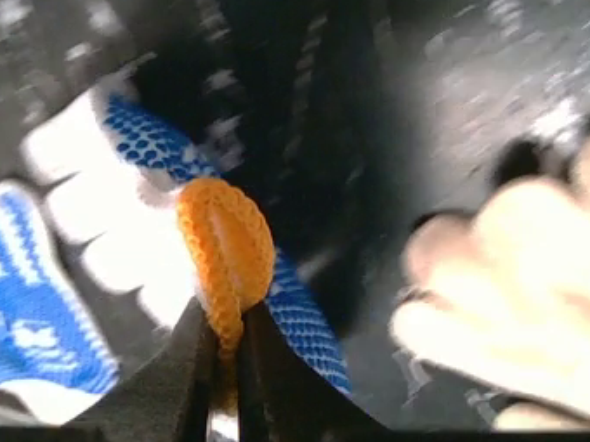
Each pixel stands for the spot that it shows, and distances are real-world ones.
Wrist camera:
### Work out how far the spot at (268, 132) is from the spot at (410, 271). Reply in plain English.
Just about 0.066 m.

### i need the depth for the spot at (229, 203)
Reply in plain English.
The depth is 0.122 m.

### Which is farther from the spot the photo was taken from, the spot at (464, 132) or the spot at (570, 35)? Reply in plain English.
the spot at (464, 132)

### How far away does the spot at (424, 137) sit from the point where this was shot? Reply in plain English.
Depth: 0.204 m.

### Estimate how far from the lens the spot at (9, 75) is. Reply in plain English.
Estimated at 0.256 m.

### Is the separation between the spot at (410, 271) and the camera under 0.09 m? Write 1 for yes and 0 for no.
0

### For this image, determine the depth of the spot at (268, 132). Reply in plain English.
Estimated at 0.226 m.

